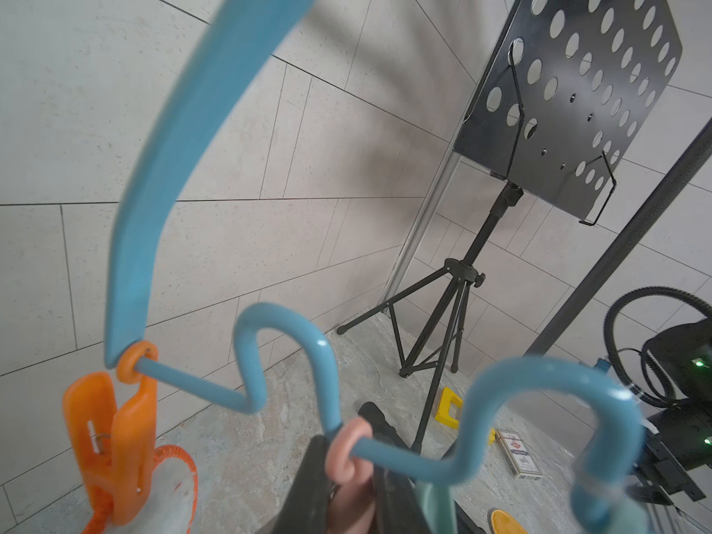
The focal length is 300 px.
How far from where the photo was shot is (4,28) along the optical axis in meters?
0.157

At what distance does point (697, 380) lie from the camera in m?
0.321

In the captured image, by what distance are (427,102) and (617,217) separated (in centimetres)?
46.1

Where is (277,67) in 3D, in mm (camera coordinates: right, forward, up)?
(-73, 284, 172)

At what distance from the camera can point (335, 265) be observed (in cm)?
57.2

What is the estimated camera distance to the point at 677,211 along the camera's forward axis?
1.884ft

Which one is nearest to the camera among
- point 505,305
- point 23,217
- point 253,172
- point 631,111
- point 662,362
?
point 23,217

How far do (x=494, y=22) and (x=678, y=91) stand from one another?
348 mm

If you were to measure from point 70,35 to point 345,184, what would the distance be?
0.324 meters

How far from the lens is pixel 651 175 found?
58.4 centimetres

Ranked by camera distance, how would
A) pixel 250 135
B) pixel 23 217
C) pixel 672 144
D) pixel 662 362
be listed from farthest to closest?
pixel 672 144, pixel 662 362, pixel 250 135, pixel 23 217

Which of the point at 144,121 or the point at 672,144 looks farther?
the point at 672,144

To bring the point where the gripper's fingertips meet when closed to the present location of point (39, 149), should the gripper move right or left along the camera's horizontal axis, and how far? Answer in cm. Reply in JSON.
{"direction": "left", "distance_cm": 19.5}

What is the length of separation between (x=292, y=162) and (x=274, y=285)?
17.6 cm

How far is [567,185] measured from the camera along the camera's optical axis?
0.451 m

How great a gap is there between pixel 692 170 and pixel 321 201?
1.250 feet

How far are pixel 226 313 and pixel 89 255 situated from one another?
179 mm

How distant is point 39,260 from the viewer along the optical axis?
0.212 metres

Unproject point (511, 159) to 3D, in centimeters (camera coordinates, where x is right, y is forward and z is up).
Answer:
(18.6, 36.2, 12.0)

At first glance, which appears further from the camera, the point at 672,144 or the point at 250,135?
the point at 672,144

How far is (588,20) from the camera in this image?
13.21 inches

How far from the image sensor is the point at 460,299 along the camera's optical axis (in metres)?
0.552

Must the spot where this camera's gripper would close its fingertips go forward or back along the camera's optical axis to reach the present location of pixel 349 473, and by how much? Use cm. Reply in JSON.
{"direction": "back", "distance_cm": 2.2}

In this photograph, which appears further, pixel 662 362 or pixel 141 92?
pixel 662 362

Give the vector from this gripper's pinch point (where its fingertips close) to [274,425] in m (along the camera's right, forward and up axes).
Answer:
(-0.130, 0.372, -0.182)

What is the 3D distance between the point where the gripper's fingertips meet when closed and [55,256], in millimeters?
260

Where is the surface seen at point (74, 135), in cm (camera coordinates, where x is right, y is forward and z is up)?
(-18.2, 19.6, 7.9)
